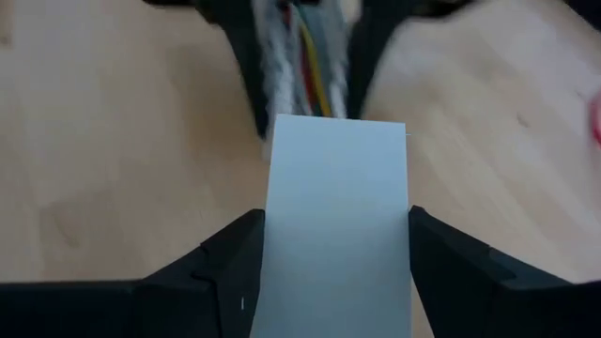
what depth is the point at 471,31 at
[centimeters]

about 28.0 centimeters

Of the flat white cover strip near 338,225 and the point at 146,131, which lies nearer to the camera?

the flat white cover strip near 338,225

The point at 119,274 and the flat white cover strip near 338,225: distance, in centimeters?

about 12.1 centimeters

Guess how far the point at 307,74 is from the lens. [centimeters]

about 16.5 centimeters

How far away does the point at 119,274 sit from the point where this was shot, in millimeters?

about 154 millimeters

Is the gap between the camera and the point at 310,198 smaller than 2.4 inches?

no

